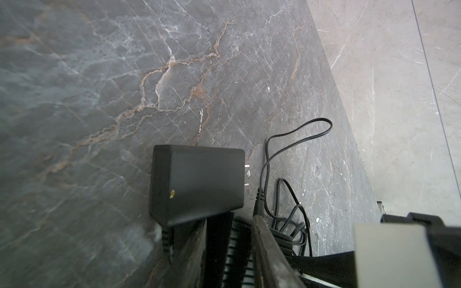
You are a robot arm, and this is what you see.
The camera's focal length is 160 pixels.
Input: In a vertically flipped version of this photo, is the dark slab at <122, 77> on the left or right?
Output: left
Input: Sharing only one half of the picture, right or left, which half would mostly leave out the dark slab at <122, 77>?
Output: right
